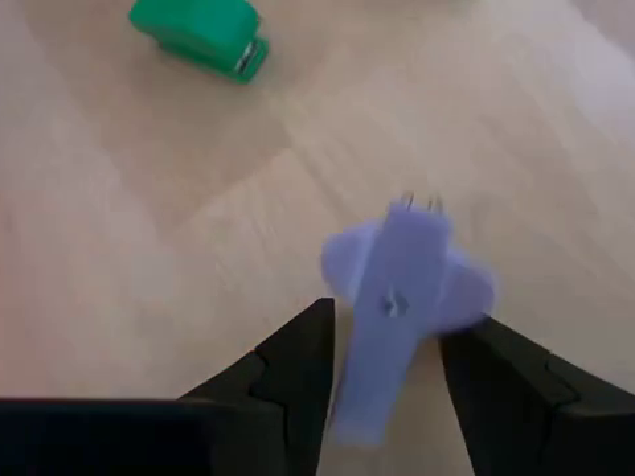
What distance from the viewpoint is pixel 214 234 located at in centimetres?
12.7

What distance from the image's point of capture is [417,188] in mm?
122

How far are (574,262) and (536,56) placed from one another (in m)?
0.065

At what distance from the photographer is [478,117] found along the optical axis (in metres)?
0.125

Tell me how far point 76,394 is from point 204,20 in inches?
4.36

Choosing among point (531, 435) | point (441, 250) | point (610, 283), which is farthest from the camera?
point (610, 283)

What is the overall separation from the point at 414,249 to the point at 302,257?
4.2 centimetres

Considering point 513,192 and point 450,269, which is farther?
point 513,192

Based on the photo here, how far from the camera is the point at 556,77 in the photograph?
0.125m

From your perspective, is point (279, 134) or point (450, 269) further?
point (279, 134)

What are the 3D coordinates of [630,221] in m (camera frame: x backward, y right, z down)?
(-0.111, 0.086, -0.005)

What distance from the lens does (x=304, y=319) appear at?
91 mm

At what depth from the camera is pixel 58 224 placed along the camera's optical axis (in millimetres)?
135

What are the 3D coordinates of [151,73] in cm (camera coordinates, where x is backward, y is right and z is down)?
(-14.5, -5.4, -5.4)

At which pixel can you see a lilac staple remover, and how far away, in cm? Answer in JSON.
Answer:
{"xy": [396, 283], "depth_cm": 8.9}

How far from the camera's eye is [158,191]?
0.437 ft

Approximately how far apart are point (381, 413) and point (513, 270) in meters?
0.052

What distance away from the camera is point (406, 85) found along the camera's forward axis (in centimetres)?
13.1
